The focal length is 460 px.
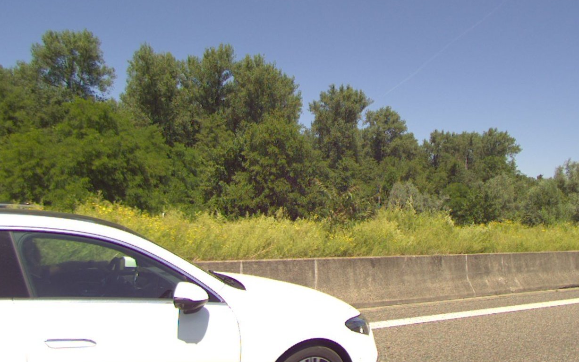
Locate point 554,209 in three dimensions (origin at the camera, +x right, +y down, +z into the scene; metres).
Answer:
(30.10, 3.08, 52.21)

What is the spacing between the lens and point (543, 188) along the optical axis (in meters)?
51.7

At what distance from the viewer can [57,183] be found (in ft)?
106

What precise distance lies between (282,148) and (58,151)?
16322 millimetres

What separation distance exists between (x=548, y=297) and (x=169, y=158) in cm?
4373

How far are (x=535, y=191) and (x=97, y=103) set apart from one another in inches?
1797

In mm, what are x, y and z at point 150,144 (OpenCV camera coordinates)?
(-14065, -3432, 47732)

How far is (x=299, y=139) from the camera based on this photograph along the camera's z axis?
3524cm

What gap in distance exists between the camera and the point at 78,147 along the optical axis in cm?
3145

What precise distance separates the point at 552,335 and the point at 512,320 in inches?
32.0

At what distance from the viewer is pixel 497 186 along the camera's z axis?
61.9 meters

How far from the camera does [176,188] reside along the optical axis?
45.4 m

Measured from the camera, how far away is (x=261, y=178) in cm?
3421

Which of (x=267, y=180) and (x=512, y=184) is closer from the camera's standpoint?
(x=267, y=180)

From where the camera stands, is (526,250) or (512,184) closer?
(526,250)

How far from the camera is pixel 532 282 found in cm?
1031

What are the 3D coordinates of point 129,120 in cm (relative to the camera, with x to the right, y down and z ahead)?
(-1288, -464, 3807)

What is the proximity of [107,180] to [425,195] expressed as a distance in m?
54.6

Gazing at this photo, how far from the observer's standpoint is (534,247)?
10.9m

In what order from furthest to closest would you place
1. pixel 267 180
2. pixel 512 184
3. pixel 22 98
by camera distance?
pixel 512 184, pixel 22 98, pixel 267 180

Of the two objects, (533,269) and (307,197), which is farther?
(307,197)

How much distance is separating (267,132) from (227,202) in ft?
22.0

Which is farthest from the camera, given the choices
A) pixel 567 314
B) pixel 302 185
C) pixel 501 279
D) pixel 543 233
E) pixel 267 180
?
pixel 302 185
